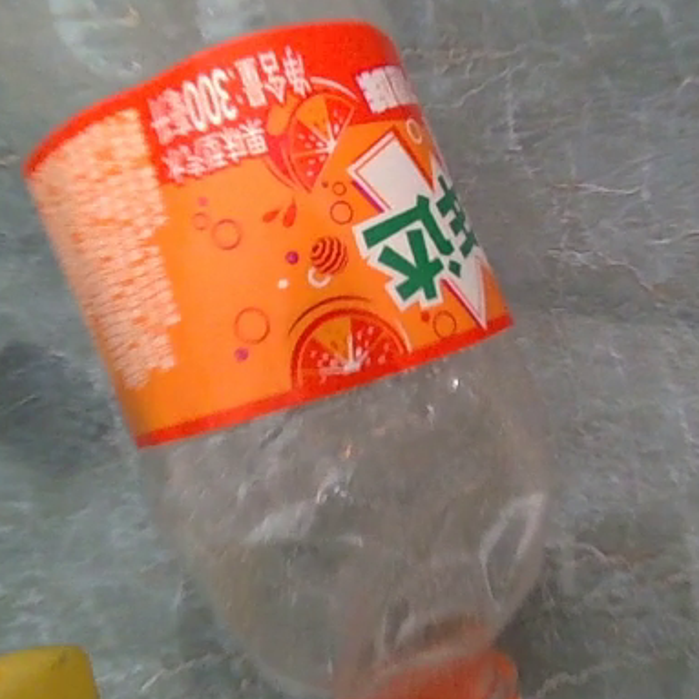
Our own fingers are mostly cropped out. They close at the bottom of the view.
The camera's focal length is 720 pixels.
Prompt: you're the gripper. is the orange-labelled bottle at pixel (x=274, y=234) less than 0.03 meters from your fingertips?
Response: Nope

